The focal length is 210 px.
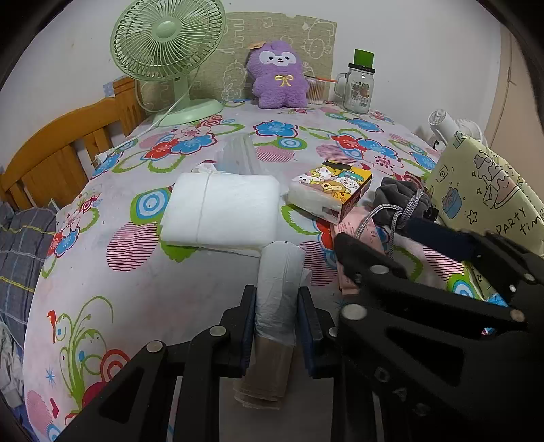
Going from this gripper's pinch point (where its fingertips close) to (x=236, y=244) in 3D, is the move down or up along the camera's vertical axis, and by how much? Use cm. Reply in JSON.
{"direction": "up", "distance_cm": 3.0}

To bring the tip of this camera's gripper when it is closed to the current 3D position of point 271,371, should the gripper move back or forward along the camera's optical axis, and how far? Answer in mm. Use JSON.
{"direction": "back", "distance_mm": 42}

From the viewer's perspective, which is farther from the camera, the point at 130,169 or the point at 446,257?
the point at 130,169

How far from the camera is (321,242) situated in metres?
0.161

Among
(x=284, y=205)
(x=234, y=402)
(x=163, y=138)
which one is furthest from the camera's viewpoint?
(x=163, y=138)

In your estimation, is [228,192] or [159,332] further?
[228,192]

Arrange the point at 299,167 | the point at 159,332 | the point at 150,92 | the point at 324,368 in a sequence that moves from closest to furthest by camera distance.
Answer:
the point at 324,368, the point at 159,332, the point at 299,167, the point at 150,92

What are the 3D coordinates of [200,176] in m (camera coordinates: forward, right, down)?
(0.159, -0.061, -0.050)

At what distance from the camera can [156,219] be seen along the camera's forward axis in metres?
0.173

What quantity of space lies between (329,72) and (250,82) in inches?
9.68

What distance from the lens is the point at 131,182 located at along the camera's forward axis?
21.5 cm

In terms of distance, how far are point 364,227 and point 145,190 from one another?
22.9 centimetres

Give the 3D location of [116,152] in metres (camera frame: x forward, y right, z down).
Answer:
(0.290, -0.301, -0.163)

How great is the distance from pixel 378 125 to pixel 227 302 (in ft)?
1.653

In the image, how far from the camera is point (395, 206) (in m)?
0.159

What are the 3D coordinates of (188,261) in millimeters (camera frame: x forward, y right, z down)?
(145, -63, 17)

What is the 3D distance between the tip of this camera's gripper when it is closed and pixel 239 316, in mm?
45

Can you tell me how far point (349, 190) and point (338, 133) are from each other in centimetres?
22.9

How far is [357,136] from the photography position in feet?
1.075

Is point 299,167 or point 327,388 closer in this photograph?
point 327,388

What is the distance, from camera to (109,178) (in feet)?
0.742

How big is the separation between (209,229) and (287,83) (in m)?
0.432

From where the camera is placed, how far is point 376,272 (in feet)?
0.262

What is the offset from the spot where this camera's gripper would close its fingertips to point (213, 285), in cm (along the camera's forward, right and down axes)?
(0.3, -4.1, -0.3)

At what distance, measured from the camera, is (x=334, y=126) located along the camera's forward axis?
355mm

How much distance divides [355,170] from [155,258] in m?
0.195

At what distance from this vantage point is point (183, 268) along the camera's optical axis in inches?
5.56
